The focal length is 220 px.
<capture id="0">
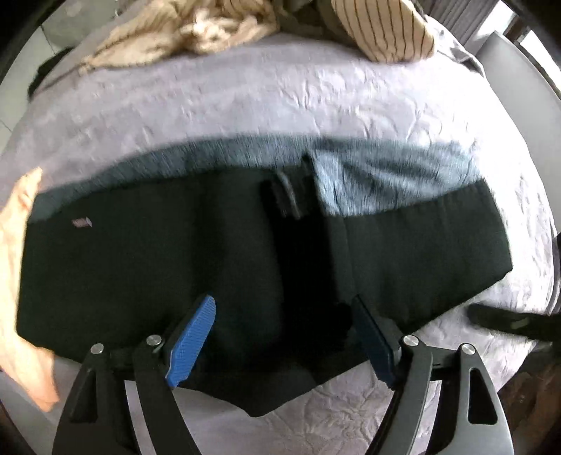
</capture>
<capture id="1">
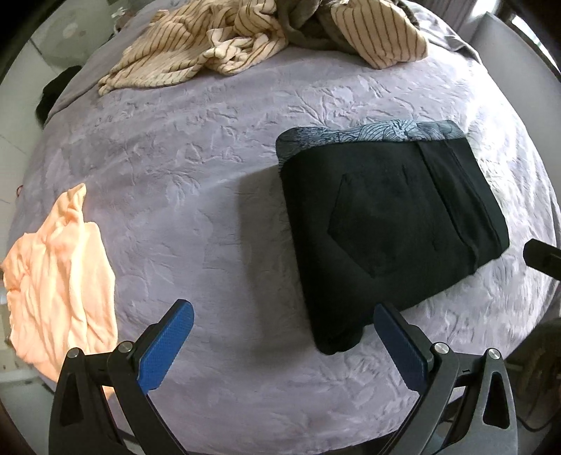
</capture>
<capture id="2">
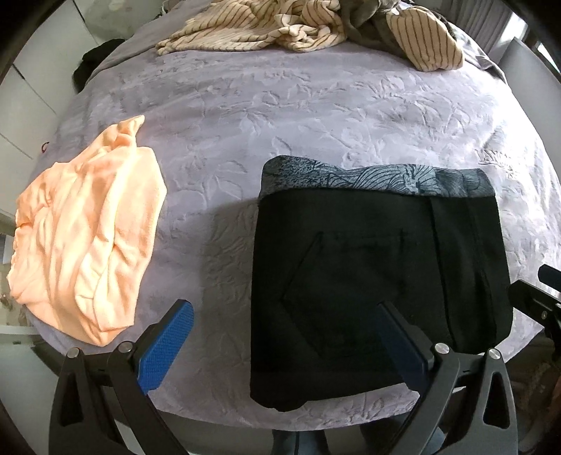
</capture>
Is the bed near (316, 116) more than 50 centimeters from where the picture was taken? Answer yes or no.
no
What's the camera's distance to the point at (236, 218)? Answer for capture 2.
roughly 23 centimeters
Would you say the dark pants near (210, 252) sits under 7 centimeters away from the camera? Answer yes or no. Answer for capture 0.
no
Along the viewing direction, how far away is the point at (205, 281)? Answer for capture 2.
roughly 21 centimeters
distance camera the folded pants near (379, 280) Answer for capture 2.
roughly 16 centimeters
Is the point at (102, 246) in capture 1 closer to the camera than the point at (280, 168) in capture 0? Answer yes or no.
no
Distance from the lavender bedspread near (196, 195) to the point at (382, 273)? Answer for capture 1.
roughly 22 centimeters
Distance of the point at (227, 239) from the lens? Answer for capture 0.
roughly 15 centimeters
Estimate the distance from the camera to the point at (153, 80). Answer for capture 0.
roughly 21 centimeters
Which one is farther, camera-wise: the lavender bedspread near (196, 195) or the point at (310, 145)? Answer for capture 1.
the lavender bedspread near (196, 195)
